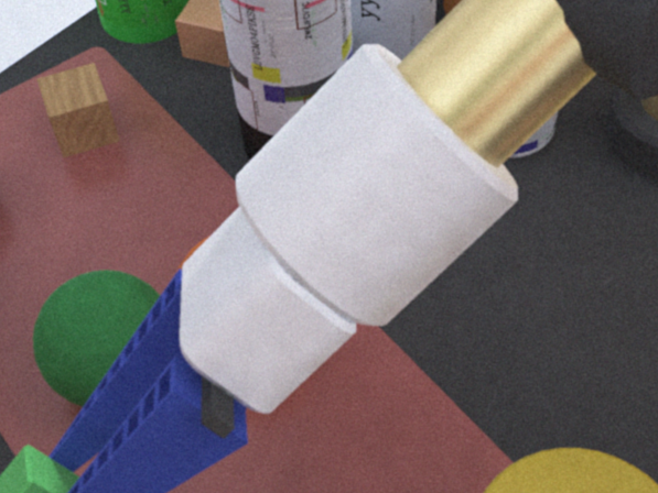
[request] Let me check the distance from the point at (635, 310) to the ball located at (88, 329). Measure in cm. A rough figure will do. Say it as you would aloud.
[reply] Thirty-one centimetres.
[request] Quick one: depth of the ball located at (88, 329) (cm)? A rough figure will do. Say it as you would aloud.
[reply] Fifty-five centimetres.
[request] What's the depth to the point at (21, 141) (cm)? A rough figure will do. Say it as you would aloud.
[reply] Seventy-three centimetres.
